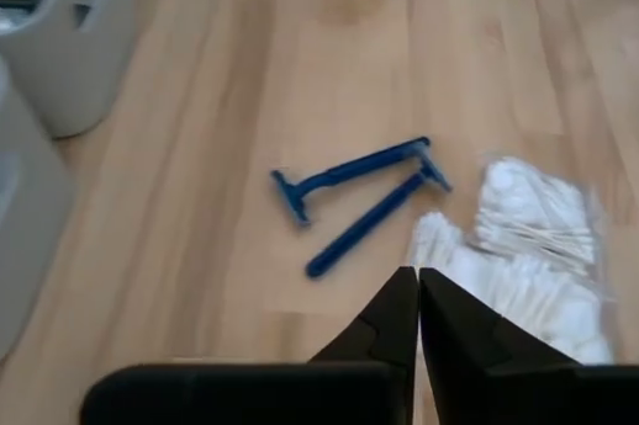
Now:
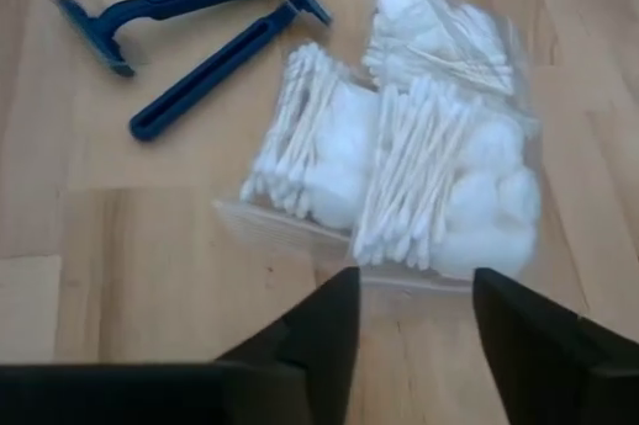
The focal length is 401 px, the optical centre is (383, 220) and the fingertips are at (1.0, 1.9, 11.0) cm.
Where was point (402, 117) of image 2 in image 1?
[506, 288]
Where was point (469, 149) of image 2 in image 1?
[555, 322]
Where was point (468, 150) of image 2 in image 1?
[554, 322]
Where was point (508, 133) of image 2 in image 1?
[588, 310]
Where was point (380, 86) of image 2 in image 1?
[488, 252]
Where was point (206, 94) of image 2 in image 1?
[356, 244]
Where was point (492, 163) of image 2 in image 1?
[573, 334]
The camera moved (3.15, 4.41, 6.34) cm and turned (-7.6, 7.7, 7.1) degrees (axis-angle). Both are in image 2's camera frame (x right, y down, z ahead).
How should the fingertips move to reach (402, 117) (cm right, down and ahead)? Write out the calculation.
In image 1: (506, 288)
Lens distortion: small
With the camera's turn undone = (506, 288) rotated by (7.6, -7.7, -7.1) degrees = (452, 221)
Parallax in y = 221 - 117 = 104 px
Pixels from centre = 221 - 220 = 1 px
Depth = (focal length × move down - pixels from centre × move ahead) / parallax = (401 × 4.41 - 1 × 6.34) / 104 = (1768.41 - 6.34) / 104 = 1762.07 / 104 = 16.9 cm
Right of the camera = (x - centre x) × depth / focal length = (402 - 383) × 16.9 / 401 = 0.8 cm
Down from the camera = (y - centre y) × depth / focal length = (117 - 220) × 16.9 / 401 = -4.3 cm
Offset = (right, down, depth) - fingertips = (0.8, -4.3, 16.9) - (1.0, 1.9, 11.0) = (-0.2, -6.2, 5.9) cm
Between the fingers? no
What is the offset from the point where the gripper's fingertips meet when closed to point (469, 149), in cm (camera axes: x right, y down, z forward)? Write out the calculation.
In image 1: (555, 322)
Lens distortion: small
With the camera's turn undone = (555, 322) rotated by (7.6, -7.7, -7.1) degrees = (499, 246)
Parallax in y = 246 - 149 = 97 px
Pixels from centre = 246 - 220 = 26 px
Depth = (focal length × move down - pixels from centre × move ahead) / parallax = (401 × 4.41 - 26 × 6.34) / 97 = (1768.41 - 164.84) / 97 = 1603.57 / 97 = 16.5 cm
Right of the camera = (x - centre x) × depth / focal length = (469 - 383) × 16.5 / 401 = 3.5 cm
Down from the camera = (y - centre y) × depth / focal length = (149 - 220) × 16.5 / 401 = -2.9 cm
Offset = (right, down, depth) - fingertips = (3.5, -2.9, 16.5) - (1.0, 1.9, 11.0) = (2.5, -4.8, 5.5) cm
Between the fingers? no
